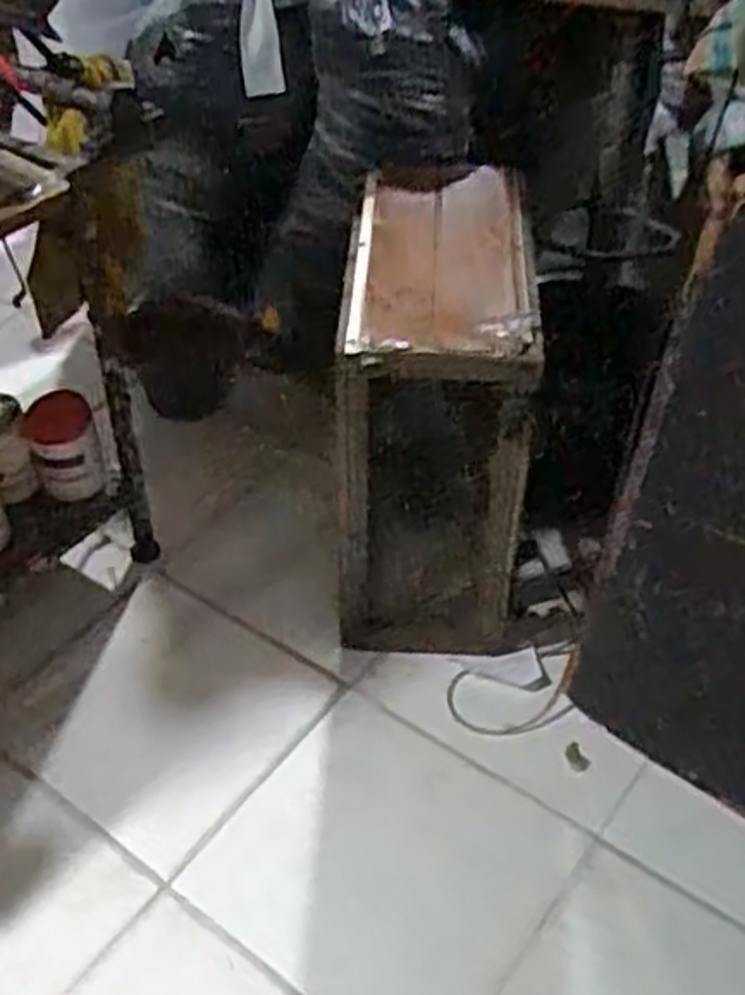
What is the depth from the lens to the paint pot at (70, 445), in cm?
161.8
